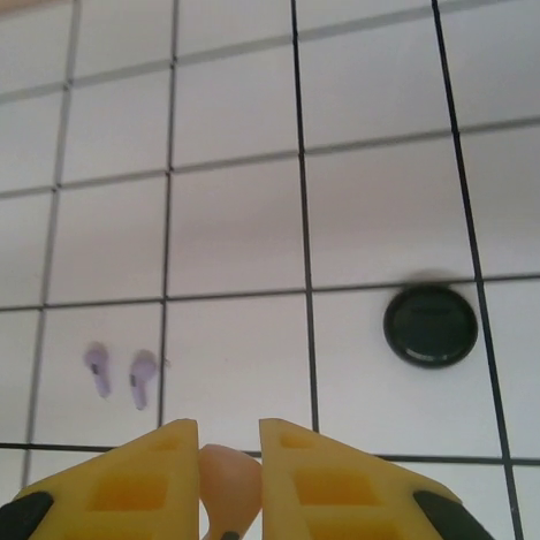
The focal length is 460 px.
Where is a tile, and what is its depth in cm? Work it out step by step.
Position in the image: (371, 204)
Opposite edges: (309, 217), (462, 206)
Apparent size = sqrt((462 - 309)^2 + (217 - 206)^2) = 153 px
Actual size: about 9.4 cm
Depth = focal length * actual size / apparent size = 460 * 9.4 / 153 = 28.3 cm
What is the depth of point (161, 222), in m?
0.34
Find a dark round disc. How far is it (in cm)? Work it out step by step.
Position in the image: (431, 326)
Opposite edges: (430, 283), (430, 369)
Apparent size = 369 - 283 = 86 px
Actual size: about 4.8 cm
Depth = focal length * actual size / apparent size = 460 * 4.8 / 86 = 25.7 cm
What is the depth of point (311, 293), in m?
0.29
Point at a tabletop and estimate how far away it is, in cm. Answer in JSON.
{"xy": [371, 169], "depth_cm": 30.4}
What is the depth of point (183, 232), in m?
0.33
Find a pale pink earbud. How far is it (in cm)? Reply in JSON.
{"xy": [227, 486], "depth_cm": 9.1}
